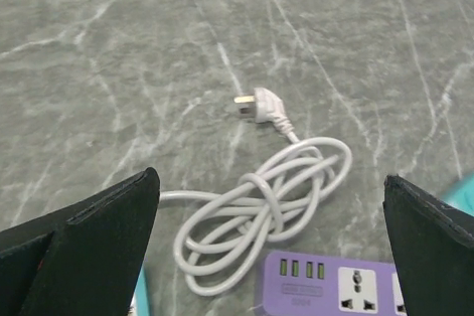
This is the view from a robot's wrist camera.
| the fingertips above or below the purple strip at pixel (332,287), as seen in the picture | Above. |
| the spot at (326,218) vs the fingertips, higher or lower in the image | Lower. |
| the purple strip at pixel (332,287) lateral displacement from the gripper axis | 4.3cm to the right. |
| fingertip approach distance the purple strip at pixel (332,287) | 2.5cm. |
